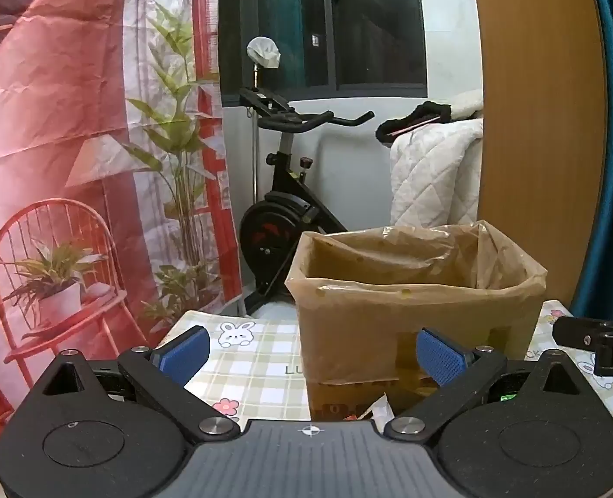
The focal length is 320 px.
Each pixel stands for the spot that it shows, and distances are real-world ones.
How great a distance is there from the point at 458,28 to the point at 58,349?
5.901 feet

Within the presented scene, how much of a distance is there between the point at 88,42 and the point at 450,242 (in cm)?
102.1

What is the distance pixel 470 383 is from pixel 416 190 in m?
0.907

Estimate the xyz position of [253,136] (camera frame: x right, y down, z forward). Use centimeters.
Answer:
(-29.3, -61.9, 170.8)

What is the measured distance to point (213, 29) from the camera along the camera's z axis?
3.161ft

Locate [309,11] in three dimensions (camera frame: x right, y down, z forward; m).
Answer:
(0.005, -1.363, 1.507)

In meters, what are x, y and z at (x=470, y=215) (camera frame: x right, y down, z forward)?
(0.484, -0.103, 0.877)

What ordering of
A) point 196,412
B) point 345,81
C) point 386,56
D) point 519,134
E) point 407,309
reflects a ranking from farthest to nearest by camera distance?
point 345,81
point 386,56
point 519,134
point 407,309
point 196,412

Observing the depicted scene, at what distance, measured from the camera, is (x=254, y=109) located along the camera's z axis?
4.057 ft

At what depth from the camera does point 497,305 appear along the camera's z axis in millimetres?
307

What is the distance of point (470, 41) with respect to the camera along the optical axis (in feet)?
3.223

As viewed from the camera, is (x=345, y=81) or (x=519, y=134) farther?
(x=345, y=81)

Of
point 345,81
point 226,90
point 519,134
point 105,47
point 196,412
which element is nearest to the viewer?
point 196,412

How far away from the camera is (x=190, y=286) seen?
113.8cm

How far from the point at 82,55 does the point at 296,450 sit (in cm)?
101.0

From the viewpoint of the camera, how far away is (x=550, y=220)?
612 millimetres

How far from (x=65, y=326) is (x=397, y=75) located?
5.453 ft

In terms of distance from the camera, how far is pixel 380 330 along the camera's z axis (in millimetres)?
334

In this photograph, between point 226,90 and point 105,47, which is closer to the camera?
point 105,47

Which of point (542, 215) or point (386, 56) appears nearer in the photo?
point (542, 215)

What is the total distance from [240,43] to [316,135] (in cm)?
80.6

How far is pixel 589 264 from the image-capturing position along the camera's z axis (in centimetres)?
56.9

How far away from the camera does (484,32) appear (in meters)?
0.539
